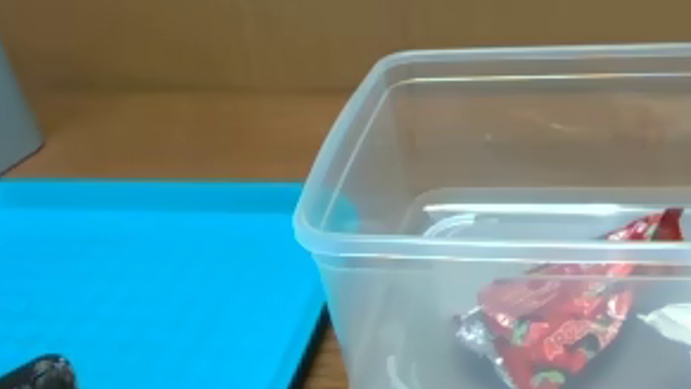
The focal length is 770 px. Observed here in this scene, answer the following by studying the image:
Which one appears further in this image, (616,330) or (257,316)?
(257,316)

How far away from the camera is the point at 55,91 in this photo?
0.757 metres

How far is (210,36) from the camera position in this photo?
0.682 metres

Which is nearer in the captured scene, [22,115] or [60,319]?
[60,319]

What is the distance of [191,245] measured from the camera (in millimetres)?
485

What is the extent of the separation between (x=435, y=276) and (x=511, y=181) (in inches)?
7.69

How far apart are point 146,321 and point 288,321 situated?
0.251ft

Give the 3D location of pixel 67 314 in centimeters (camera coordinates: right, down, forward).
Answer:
(-14.7, 6.3, 44.5)

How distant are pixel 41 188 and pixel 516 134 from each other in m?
0.324

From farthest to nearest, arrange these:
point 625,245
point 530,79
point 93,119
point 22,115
1. point 93,119
2. point 22,115
3. point 530,79
4. point 625,245

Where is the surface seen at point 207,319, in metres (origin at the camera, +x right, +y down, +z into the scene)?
(-0.069, 0.063, 0.421)

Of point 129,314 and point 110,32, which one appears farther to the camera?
point 110,32

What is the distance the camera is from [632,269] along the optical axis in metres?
0.254

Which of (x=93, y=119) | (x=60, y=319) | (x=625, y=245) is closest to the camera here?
(x=625, y=245)

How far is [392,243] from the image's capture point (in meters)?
0.279

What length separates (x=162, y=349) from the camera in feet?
1.332

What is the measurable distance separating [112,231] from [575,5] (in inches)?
14.53

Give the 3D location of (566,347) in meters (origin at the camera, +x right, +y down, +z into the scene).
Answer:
(0.083, 0.057, 0.285)

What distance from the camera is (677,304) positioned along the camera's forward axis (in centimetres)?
26.1

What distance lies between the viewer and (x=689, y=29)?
0.555 m

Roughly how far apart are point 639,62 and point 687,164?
7.2 centimetres

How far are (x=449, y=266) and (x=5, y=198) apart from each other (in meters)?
0.390

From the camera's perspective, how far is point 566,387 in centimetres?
29.9
